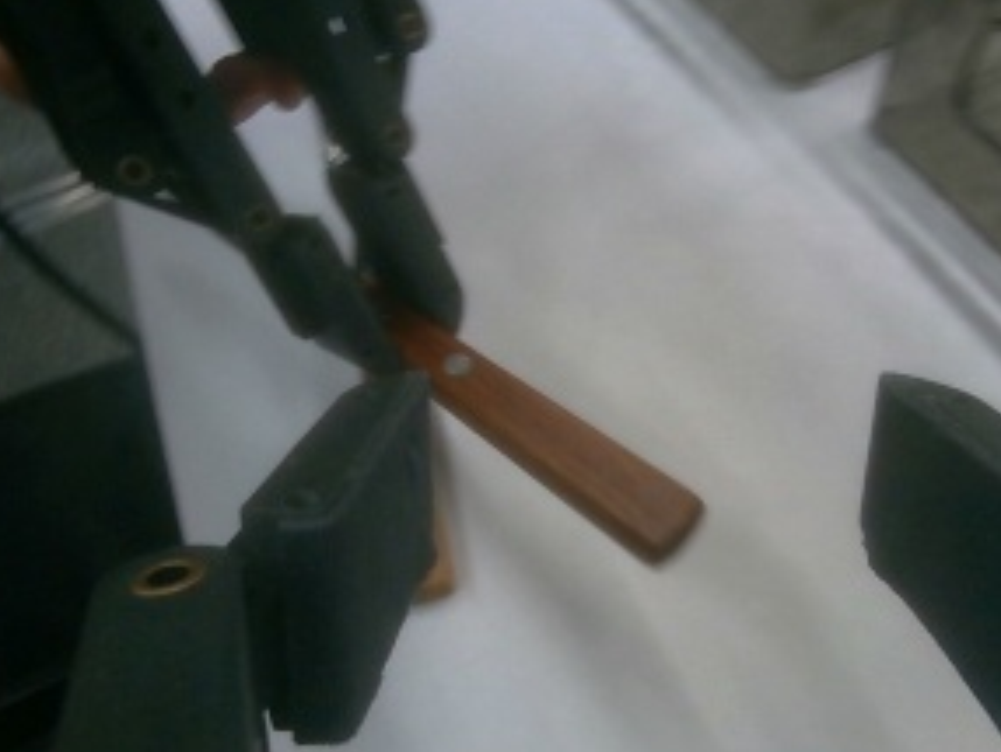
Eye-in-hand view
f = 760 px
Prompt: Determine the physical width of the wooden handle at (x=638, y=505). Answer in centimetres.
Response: 1.4 centimetres.

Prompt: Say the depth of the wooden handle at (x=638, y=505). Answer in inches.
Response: 5.7 inches.

